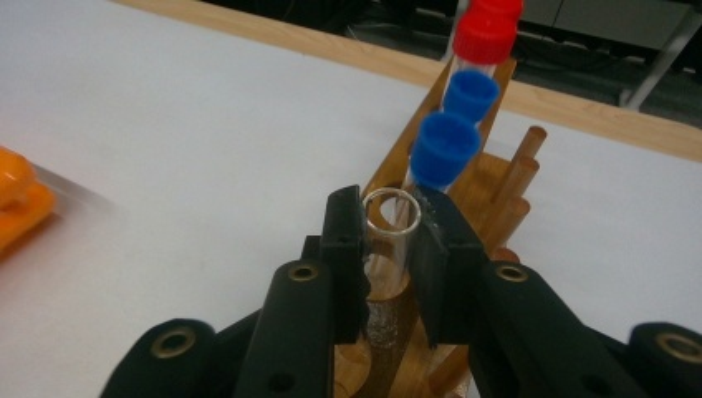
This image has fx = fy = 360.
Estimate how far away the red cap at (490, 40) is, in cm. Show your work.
Real size ≈ 2.1 cm
Endpoints: (455, 32), (512, 46)
Apparent size = √((512 − 455)² + (46 − 32)²) = 59 px
Depth = focal length × real size / apparent size = 360 × 2.1 / 59 = 12.8 cm
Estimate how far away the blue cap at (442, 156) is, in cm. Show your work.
Real size ≈ 1.7 cm
Endpoints: (432, 187), (456, 116)
Apparent size = √((456 − 432)² + (187 − 116)²) = 75 px
Depth = focal length × real size / apparent size = 360 × 1.7 / 75 = 8.2 cm
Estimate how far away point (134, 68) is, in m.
0.345
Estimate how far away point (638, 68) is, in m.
1.706
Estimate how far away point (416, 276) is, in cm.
8.7
